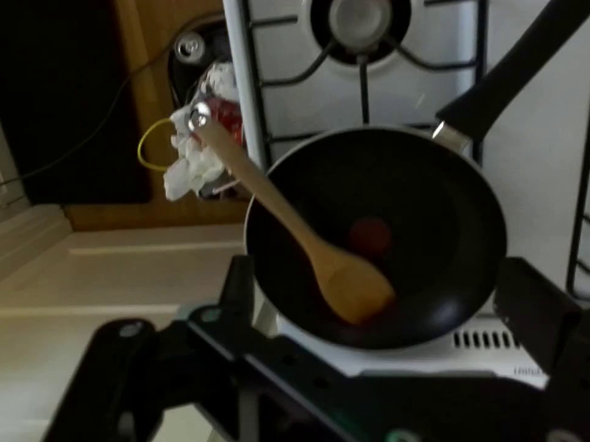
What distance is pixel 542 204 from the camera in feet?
1.59

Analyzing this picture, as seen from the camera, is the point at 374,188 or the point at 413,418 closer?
the point at 413,418

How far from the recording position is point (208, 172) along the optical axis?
2.557ft

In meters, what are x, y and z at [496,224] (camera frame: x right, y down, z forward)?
(0.189, 0.004, 0.427)

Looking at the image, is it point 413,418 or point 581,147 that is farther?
point 581,147

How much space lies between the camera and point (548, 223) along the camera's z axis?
0.49m

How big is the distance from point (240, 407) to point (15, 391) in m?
1.00

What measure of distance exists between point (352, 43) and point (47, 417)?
0.82 meters

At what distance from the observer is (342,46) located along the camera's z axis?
0.46 meters

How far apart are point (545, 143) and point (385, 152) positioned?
0.551 ft

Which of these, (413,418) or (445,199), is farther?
(445,199)

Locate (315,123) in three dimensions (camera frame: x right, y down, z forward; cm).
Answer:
(2.3, -10.7, 49.8)

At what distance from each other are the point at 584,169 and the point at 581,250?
0.314 feet

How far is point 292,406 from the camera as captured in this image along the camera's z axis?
81 millimetres

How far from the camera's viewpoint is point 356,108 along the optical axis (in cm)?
48.5

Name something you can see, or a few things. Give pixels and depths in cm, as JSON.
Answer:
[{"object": "wooden spoon", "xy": [354, 285], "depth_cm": 48.8}]

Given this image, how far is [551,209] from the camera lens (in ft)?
1.59

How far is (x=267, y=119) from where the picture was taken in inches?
19.86
